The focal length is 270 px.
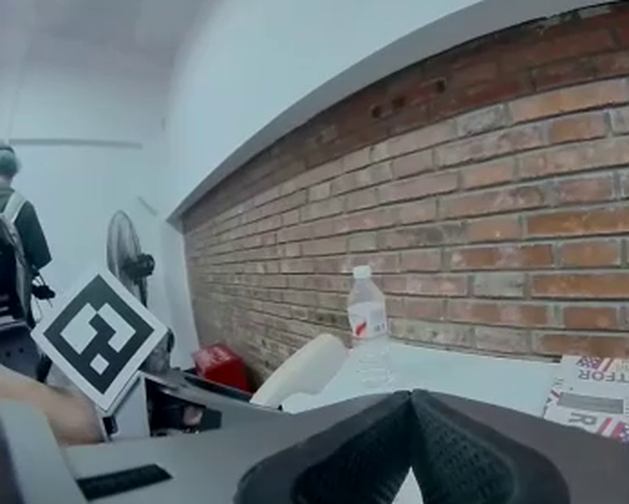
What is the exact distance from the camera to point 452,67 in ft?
1.64

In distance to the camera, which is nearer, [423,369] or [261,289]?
[423,369]

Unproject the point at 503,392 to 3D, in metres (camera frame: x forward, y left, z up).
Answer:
(0.340, -0.292, -0.238)

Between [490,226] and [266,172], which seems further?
[266,172]

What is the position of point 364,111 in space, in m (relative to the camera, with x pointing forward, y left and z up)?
(0.725, -0.121, 0.401)

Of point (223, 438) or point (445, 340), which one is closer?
point (223, 438)

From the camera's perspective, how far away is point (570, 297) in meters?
0.34

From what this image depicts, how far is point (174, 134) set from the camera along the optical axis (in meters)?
2.17

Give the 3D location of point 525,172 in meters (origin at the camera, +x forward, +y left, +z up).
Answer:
(0.398, -0.382, 0.158)

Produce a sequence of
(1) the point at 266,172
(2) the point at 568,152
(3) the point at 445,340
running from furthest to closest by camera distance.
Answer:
(1) the point at 266,172 → (3) the point at 445,340 → (2) the point at 568,152

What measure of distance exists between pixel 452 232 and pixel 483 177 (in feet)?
0.44

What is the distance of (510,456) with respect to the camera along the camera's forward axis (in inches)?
1.87

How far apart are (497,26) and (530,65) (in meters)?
0.10

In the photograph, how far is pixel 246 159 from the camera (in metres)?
1.23

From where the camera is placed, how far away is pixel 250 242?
1362 millimetres

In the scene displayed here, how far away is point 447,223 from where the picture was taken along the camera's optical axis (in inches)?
21.41

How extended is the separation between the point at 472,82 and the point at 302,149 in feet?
2.04

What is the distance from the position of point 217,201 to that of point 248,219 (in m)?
0.49

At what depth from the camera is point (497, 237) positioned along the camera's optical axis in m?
0.45

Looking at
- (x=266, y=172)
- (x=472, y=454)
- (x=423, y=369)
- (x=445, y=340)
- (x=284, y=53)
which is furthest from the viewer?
(x=266, y=172)

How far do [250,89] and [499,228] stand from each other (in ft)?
3.25

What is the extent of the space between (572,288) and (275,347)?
1.18 m

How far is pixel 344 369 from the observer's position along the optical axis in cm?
58.4
